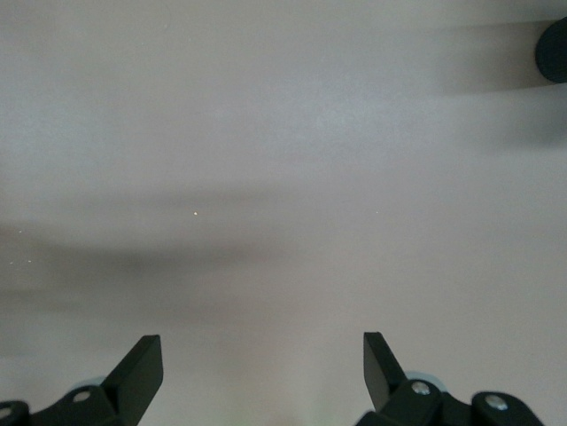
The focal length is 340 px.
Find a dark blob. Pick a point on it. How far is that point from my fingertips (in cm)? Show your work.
Where the fingertips would meet: pixel (263, 339), depth ~ 16.4 cm
Dark blob: pixel (554, 50), depth ~ 51.0 cm
Forward = object depth - fingertip depth = 51.0 - 16.4 = 34.6 cm
Right of the fingertips ~ 41.3 cm
Down from the fingertips ~ -30.6 cm
Distance = sqrt(forward**2 + right**2 + down**2) = sqrt(34.6**2 + 41.3**2 + (-30.6)**2) = 62.0 cm
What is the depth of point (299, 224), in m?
0.598
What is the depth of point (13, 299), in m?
0.631
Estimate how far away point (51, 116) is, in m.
0.569
